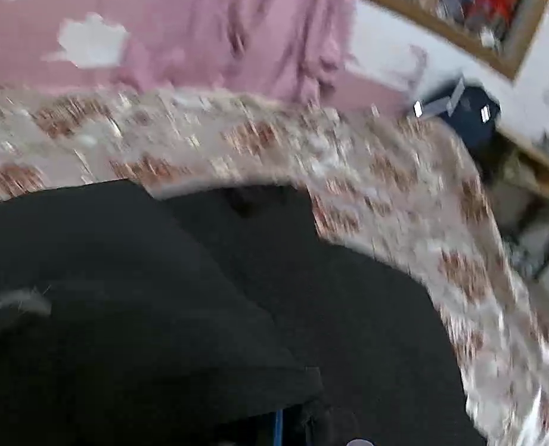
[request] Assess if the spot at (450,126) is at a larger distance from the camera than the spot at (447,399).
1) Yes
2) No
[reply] 1) Yes
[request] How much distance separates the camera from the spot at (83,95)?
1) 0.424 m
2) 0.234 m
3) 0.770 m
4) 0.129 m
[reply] 3) 0.770 m
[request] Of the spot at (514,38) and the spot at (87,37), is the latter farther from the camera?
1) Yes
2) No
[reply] 2) No
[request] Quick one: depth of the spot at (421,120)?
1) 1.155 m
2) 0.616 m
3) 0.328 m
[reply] 1) 1.155 m
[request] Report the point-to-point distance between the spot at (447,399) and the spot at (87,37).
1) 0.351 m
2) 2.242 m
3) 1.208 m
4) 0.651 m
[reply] 3) 1.208 m
